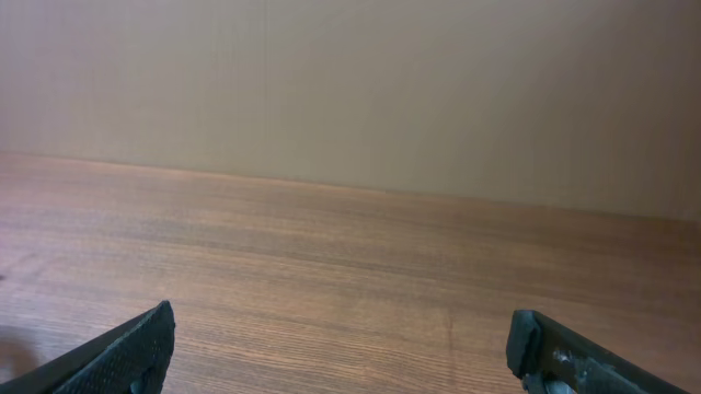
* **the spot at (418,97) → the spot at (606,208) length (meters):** 0.377
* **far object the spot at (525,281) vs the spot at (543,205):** spot at (543,205)
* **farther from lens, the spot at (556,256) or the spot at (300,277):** spot at (556,256)
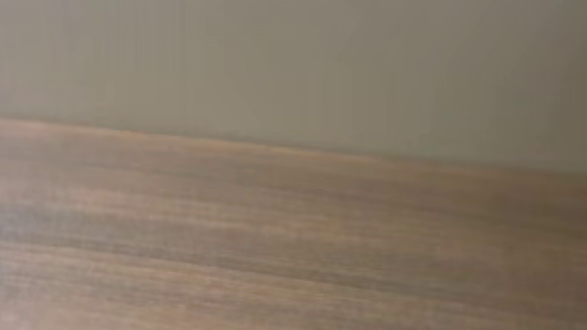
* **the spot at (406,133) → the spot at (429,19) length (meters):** 0.122
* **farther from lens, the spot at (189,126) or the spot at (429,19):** spot at (189,126)
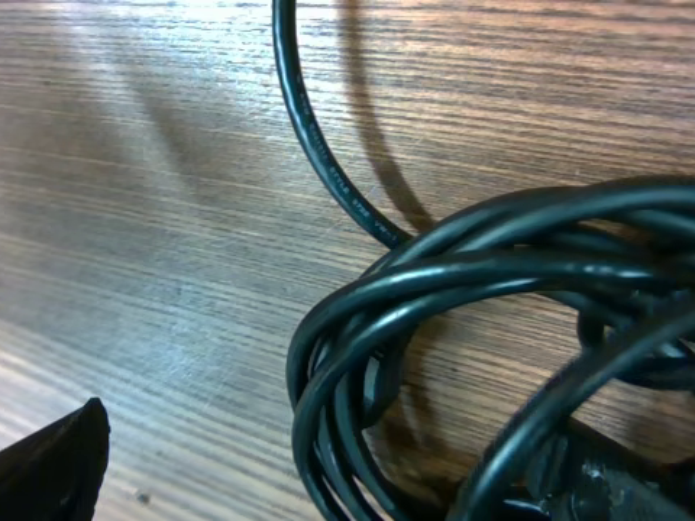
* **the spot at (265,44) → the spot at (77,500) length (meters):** 0.116
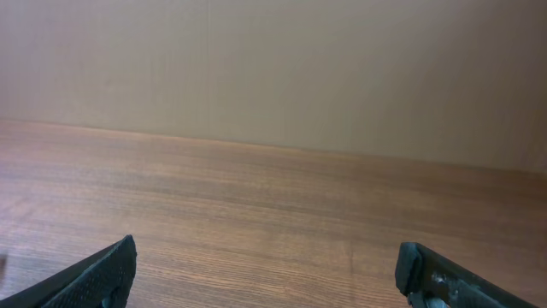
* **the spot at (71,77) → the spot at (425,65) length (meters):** 0.772
